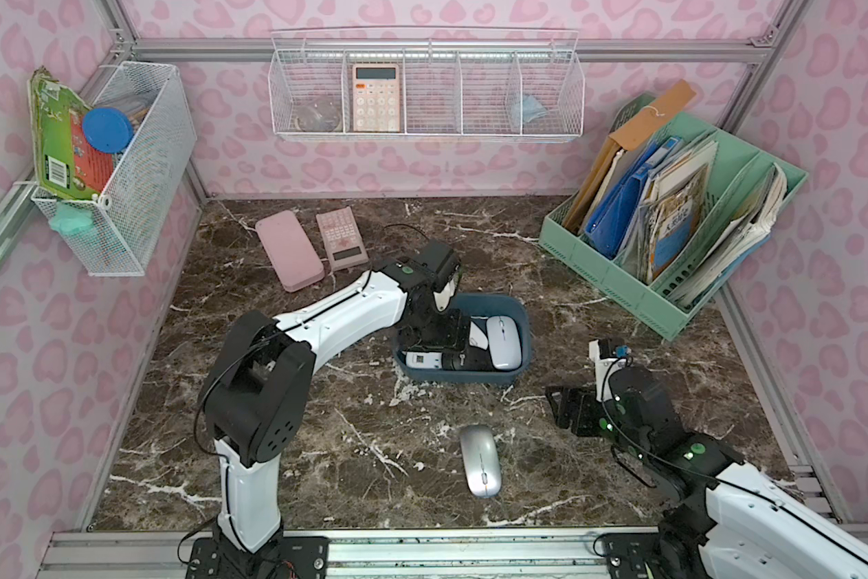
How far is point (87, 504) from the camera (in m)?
0.852
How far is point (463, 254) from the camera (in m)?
1.118
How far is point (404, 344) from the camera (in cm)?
83.1
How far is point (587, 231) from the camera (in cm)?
97.8
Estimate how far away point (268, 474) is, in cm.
57.6
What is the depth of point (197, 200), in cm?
124.1
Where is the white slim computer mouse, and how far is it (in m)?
(505, 348), 0.952 m
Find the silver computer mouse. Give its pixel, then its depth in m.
(479, 450), 0.866 m
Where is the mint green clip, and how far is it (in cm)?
(75, 219), 64.4 cm
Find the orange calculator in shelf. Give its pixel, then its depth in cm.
(376, 88), 95.1 cm
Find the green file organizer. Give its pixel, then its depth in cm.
(661, 232), 94.4 cm
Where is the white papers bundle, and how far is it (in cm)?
(750, 234), 82.3 cm
